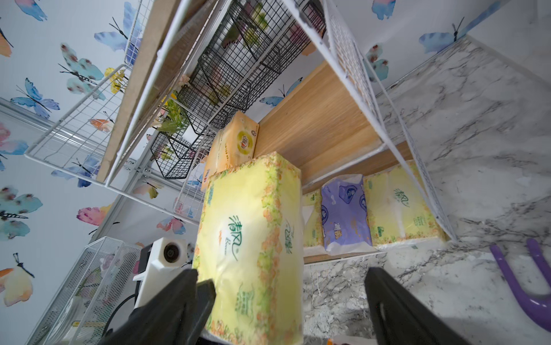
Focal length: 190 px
Input: What is the depth value of point (55, 321) in centimeters?
Output: 47.3 cm.
Input: i need the depth for point (382, 294)
Measure in centimeters.
Output: 8.1 cm.
Input: Quick one: depth of point (121, 220) in centimeters?
Output: 70.7 cm.
Input: Depth to point (306, 123), please. Measure in centimeters.
Output: 25.1 cm.
Input: How much distance separates the camera from point (159, 46) in centimeters?
Output: 11.5 cm.
Input: How much further from the camera does point (78, 257) appear to be than point (493, 75) in centimeters?
Output: 25.6 cm.
Input: In the actual world, point (306, 123) is how far from point (121, 220) in centimeters?
Output: 79.5 cm.
